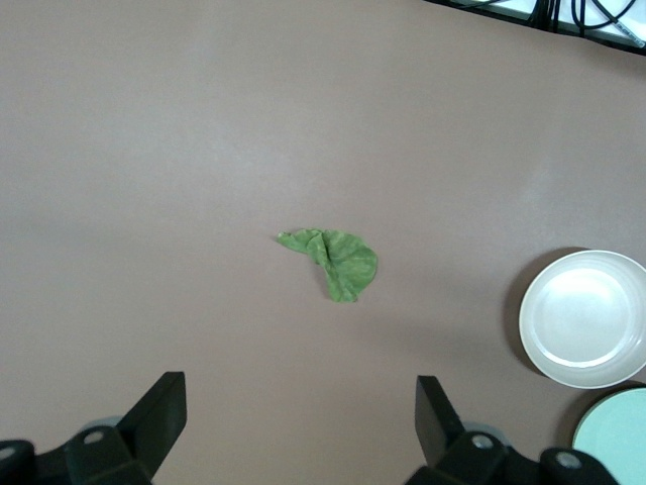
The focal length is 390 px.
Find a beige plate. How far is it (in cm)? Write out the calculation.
Pixel: (585, 318)
Endpoints: (582, 251), (582, 388)
Size in the image = 388 − 251 = 137 px
Actual size ≈ 19.7 cm
Distance = focal length × actual size ÷ size in the image = 390 × 19.7 ÷ 137 = 56.1 cm
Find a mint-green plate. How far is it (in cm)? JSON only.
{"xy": [615, 440], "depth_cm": 56.8}
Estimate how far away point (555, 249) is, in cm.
56.2
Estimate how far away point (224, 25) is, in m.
0.556
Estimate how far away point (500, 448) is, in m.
0.106
